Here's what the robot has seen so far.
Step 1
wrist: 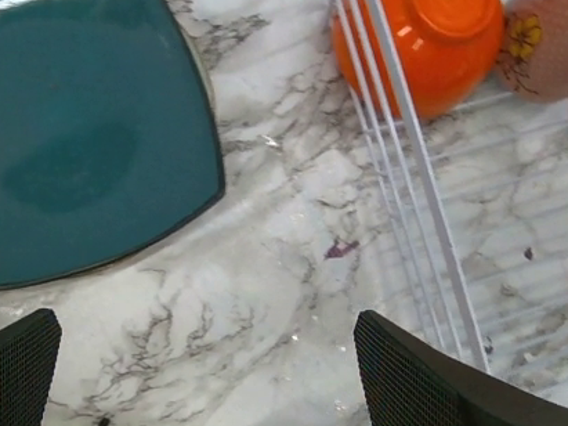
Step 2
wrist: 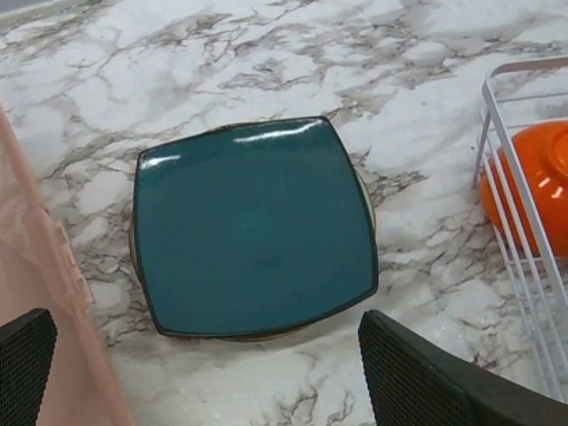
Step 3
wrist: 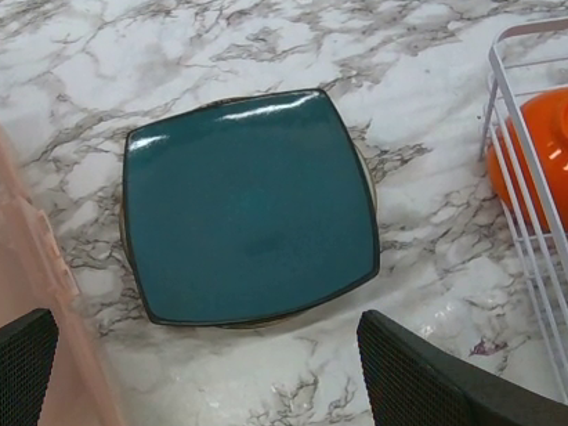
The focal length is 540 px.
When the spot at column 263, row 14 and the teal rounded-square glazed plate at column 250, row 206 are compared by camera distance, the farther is the spot at column 263, row 14.
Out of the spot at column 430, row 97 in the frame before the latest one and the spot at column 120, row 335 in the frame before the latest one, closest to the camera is the spot at column 120, row 335 in the frame before the latest one.
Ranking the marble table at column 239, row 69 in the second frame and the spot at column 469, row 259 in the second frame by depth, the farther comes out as the marble table at column 239, row 69 in the second frame.
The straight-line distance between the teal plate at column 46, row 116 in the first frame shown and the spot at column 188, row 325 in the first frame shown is 159 millimeters.
